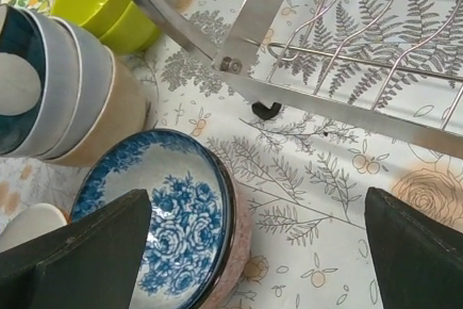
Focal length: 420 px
How far away along the pointing direction is the blue-flowered bowl at x=164, y=162 from the gripper fingertips? Roughly is fine. Say it as you would aloud. Answer: nine centimetres
Nearer to the end effector: the beige bowl at x=121, y=119 or the yellow bowl at x=81, y=4? Answer: the beige bowl
lateral offset of the blue-flowered bowl at x=164, y=162 from the gripper fingers? Roughly is fine. Say it as you would aloud. Answer: left by six centimetres
